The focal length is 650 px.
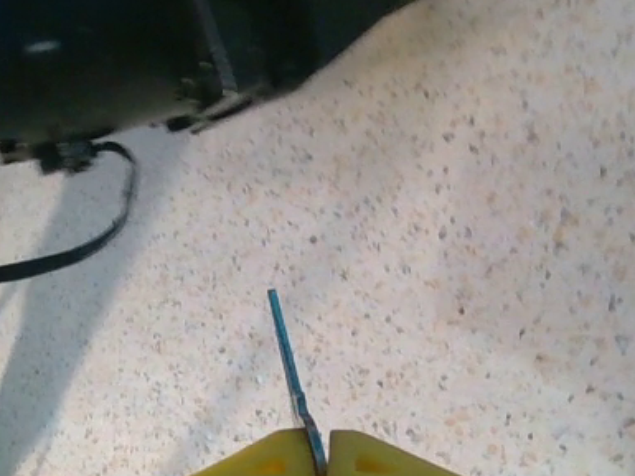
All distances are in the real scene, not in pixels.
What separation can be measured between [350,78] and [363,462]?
20.8 centimetres

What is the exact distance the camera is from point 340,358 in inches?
9.51

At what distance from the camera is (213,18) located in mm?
151

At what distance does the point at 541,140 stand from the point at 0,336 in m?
0.435

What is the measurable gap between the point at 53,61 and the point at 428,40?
138 mm

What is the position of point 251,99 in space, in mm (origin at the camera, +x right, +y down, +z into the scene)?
(-18, -37, 173)

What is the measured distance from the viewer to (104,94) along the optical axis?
0.553 feet

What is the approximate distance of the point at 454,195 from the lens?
219 mm

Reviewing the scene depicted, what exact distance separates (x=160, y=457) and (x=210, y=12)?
0.755 ft

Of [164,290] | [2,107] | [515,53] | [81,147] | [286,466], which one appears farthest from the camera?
[164,290]

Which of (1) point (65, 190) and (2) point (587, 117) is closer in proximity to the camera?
(2) point (587, 117)

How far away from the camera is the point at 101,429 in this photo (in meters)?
0.354

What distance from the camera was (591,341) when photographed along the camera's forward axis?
178 millimetres

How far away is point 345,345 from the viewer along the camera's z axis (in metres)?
0.241

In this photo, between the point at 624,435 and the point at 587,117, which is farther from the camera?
the point at 587,117

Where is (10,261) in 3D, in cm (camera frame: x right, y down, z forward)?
(-24.1, 1.8, 50.3)

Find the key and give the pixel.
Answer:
(289, 361)

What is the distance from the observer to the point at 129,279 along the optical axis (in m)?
0.364
